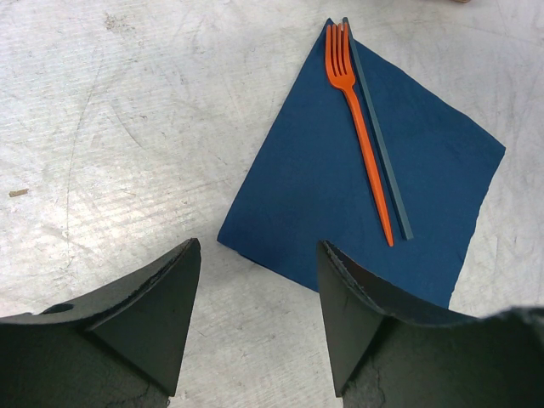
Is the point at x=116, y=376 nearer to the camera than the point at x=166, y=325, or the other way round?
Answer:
point at x=116, y=376
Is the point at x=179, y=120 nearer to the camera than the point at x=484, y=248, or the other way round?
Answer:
point at x=179, y=120
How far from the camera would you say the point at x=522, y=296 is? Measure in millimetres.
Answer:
306
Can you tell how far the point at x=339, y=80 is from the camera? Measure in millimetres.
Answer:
265
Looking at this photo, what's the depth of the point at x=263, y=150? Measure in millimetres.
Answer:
249
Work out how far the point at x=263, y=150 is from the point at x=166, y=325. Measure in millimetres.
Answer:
170
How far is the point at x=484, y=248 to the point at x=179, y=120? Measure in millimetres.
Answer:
282
